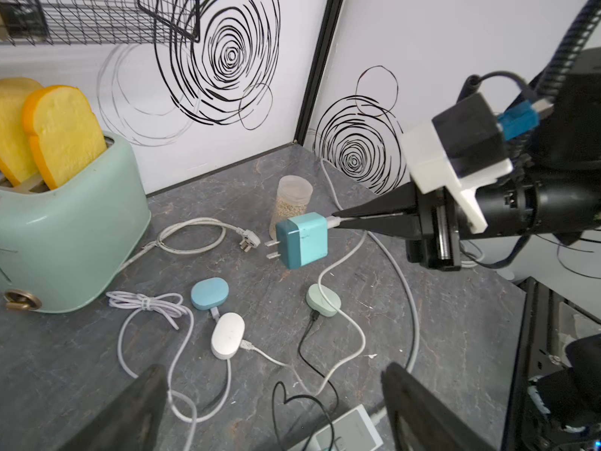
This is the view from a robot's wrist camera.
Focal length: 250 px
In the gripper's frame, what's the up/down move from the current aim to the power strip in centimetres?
26 centimeters down
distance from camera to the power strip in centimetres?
30 centimeters
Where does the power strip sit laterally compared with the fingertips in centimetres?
10 centimeters to the right
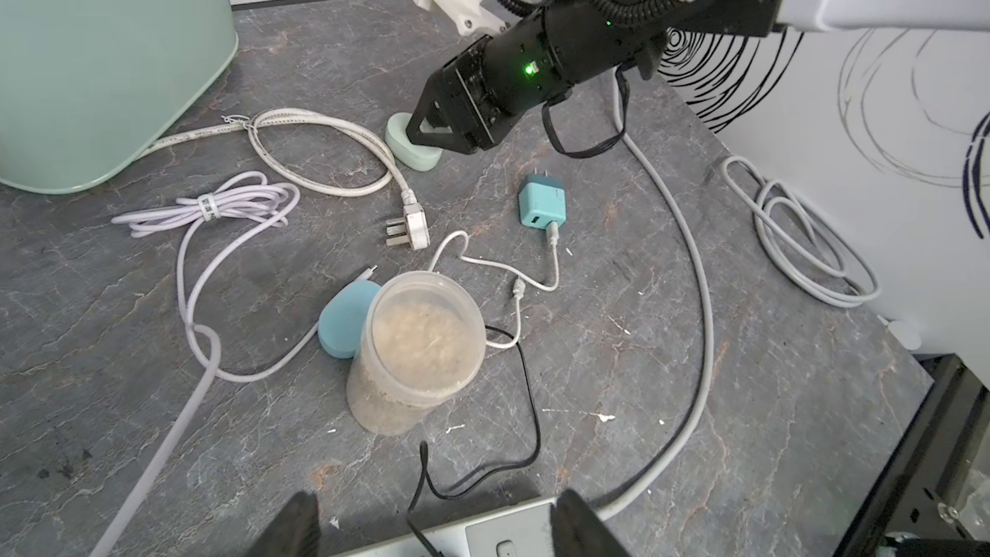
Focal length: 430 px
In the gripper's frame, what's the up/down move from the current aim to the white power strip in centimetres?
18 centimeters down
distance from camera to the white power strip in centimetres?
27 centimeters
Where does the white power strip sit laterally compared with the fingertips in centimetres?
4 centimeters to the right
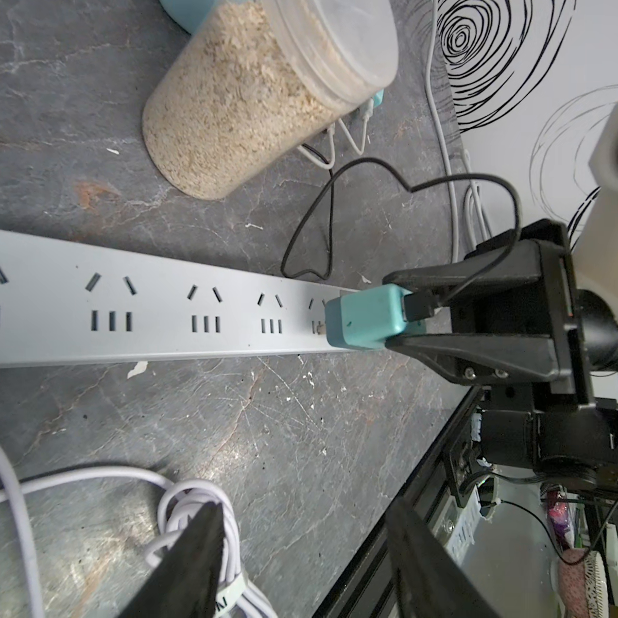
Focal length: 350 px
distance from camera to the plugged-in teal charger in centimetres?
20 centimeters
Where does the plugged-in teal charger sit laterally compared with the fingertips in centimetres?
4 centimeters to the right
